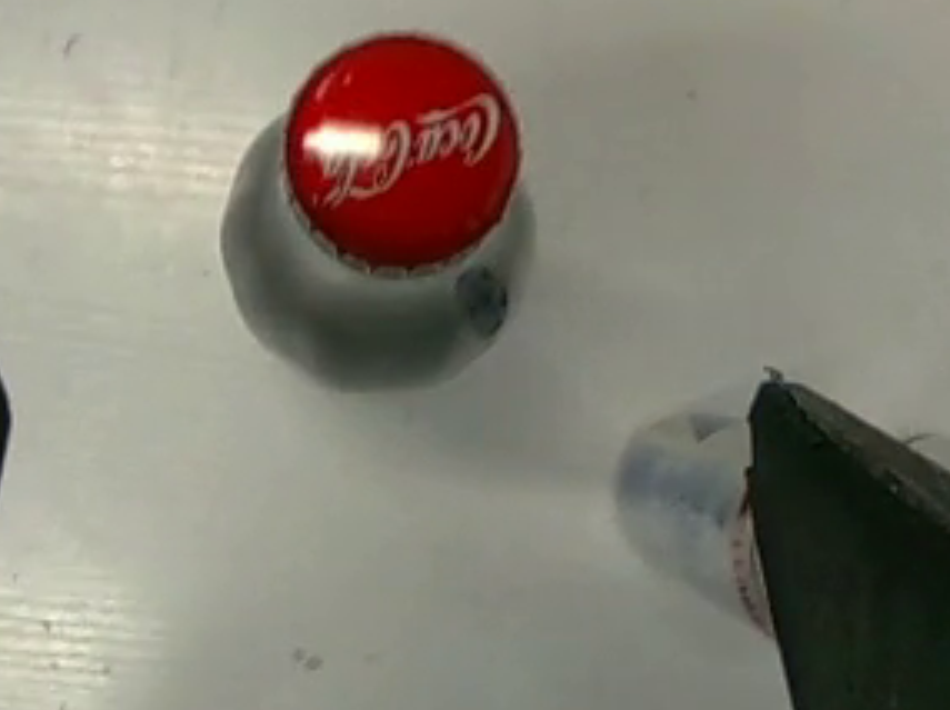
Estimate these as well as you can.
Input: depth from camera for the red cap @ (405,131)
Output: Approximately 14.5 cm.
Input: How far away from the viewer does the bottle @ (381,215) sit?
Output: Looks like 14.5 cm.
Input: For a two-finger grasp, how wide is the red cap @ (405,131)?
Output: Close to 2.6 cm.
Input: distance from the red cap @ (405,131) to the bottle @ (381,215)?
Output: Roughly 1.0 cm in a straight line.
